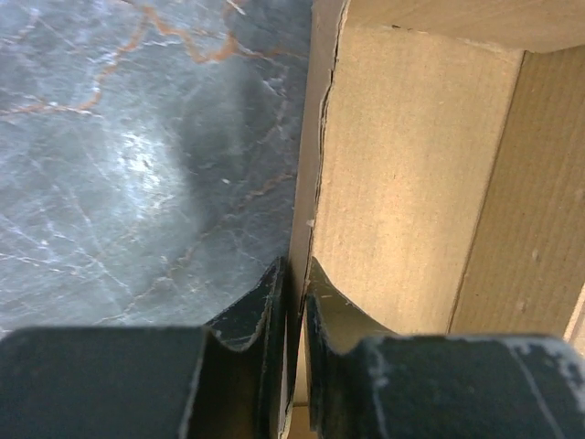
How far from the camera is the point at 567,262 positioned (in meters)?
0.129

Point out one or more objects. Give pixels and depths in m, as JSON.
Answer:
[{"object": "paper box", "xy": [402, 183], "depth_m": 0.149}]

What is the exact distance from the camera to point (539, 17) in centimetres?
11.4

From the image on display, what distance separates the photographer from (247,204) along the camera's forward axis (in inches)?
5.53

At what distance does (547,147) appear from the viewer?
13.3 centimetres

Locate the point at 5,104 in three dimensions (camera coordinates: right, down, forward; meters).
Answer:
(-0.093, -0.037, 0.113)

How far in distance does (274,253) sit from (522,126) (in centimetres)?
11.2

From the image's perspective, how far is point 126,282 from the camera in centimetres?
14.0

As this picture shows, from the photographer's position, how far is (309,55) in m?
0.124

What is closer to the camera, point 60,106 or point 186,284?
point 60,106

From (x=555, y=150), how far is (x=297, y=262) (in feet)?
0.339

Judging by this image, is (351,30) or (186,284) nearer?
(351,30)

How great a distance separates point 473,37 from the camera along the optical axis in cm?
13.2

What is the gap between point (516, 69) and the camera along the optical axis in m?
0.142

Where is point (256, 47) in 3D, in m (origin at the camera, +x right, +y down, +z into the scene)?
(-0.014, -0.059, 0.122)

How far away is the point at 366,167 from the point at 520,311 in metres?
0.087
